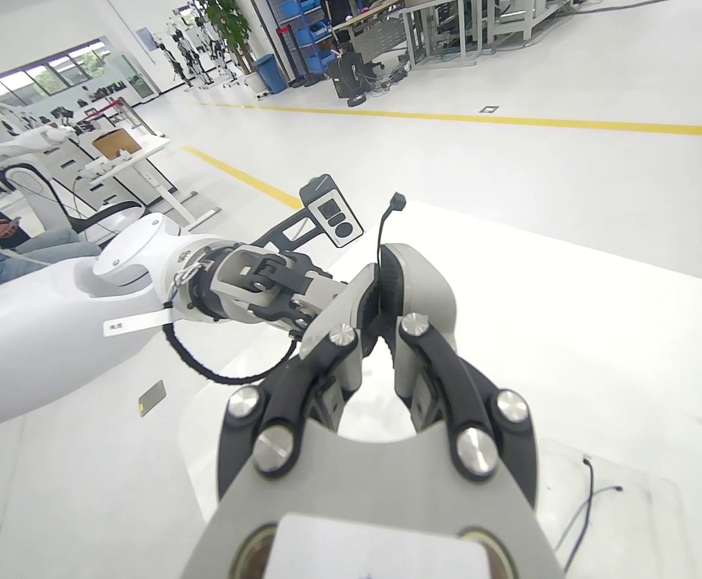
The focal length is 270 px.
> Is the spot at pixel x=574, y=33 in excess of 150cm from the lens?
Yes.
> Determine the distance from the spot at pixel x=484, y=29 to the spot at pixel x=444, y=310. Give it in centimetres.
Roughly 433.4cm.
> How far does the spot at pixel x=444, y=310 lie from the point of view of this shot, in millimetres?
Roughly 103mm.
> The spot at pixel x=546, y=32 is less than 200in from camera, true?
Yes.
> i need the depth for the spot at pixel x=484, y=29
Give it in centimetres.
Roughly 269.1cm.
